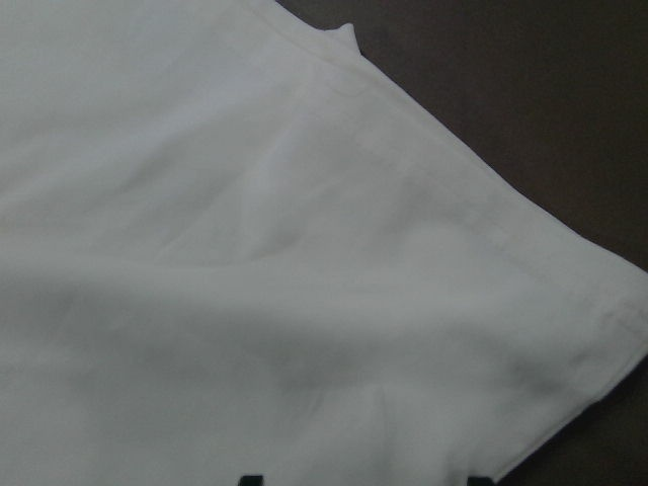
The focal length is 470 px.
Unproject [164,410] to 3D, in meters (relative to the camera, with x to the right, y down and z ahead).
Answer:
(-0.061, 0.064, 0.178)

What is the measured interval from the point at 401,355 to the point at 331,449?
4.0 cm

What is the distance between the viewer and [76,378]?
0.19 metres

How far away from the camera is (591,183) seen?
170 mm

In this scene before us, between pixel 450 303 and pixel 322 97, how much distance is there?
10.1 cm

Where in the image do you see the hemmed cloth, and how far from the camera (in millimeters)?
(253, 252), 187 millimeters

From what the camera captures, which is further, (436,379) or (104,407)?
(104,407)

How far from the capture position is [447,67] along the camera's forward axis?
196mm

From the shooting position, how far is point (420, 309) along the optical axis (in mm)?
168

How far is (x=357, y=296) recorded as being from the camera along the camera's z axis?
6.79 inches

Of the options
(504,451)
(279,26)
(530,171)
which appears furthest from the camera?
(279,26)

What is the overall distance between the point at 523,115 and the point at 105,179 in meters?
0.18

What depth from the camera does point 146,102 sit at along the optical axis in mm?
219

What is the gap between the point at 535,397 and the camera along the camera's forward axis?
0.15 m

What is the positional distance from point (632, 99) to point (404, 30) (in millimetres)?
94

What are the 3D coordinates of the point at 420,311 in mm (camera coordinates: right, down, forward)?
(34, 25, 167)

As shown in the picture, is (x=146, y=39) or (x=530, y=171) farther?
(x=146, y=39)

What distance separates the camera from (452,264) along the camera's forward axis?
17.1 centimetres
